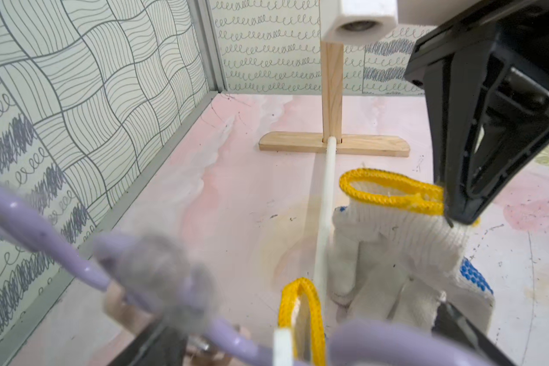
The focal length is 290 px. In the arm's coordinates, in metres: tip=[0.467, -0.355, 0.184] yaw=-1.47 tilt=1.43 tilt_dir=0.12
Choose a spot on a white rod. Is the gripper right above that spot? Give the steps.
White rod: at (324, 209)
Spot straight below the gripper: below the picture
Error right in the picture ≈ 0.003 m
Error up in the picture ≈ 0.199 m
Picture right, in the arm's axes = (cos(yaw), sin(yaw)) = (cos(-1.47), sin(-1.47)) = (0.101, -0.995)
Picture up, in the arm's axes = (-sin(yaw), cos(yaw)) = (0.995, 0.101)
Move = error right · picture right + error up · picture up = 0.003 · (0.101, -0.995) + 0.199 · (0.995, 0.101) = (0.198, 0.017) m
New position = tip + move = (0.467, -0.355) + (0.198, 0.017) = (0.665, -0.338) m
Length of the move = √(0.198² + 0.017²) = 0.199 m
Lined up (within 0.02 m)? 0.199 ≥ 0.02, so no
